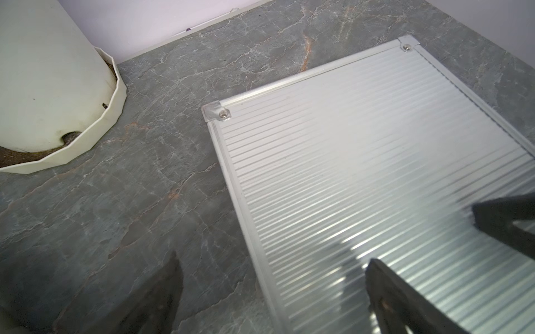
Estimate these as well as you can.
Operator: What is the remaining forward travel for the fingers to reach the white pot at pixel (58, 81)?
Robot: 119 millimetres
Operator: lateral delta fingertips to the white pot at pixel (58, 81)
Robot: left: 188 millimetres
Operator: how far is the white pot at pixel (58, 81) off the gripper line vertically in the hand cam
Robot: up: 75 millimetres
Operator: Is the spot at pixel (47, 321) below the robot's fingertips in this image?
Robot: yes
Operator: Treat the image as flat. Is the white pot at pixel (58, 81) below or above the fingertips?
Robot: above
